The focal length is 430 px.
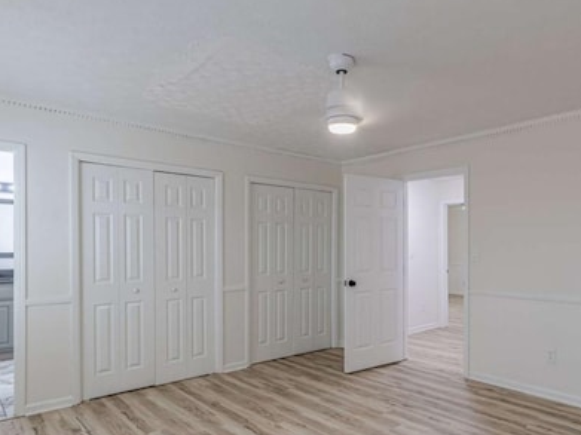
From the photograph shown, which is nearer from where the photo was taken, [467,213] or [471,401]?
[471,401]

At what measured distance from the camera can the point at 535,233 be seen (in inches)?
142

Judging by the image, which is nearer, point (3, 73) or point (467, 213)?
point (3, 73)

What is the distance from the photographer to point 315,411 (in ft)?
11.2

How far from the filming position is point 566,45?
89.9 inches

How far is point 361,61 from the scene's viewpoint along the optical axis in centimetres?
266

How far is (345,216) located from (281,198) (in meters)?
1.01

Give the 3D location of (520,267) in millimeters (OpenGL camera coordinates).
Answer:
(2129, -463, -3690)

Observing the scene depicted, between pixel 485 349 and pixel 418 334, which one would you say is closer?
pixel 485 349

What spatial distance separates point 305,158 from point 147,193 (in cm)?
195

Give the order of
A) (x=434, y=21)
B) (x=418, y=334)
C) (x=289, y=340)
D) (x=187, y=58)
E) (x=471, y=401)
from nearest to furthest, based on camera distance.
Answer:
(x=434, y=21) < (x=187, y=58) < (x=471, y=401) < (x=289, y=340) < (x=418, y=334)

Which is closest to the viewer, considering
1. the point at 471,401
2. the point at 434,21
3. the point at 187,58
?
the point at 434,21

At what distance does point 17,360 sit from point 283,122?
2895 mm

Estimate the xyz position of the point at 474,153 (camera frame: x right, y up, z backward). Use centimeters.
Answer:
(185, 64, -415)

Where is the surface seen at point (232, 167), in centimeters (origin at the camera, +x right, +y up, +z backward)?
(-59, 53, -484)

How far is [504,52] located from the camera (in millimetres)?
2415

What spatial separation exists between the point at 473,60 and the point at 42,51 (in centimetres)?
253

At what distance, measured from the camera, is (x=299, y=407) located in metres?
3.53

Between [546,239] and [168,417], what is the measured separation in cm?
349

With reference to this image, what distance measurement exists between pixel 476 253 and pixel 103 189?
3521mm

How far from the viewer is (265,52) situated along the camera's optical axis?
104 inches

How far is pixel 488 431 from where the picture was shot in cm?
285

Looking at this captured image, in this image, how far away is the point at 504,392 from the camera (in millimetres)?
3600
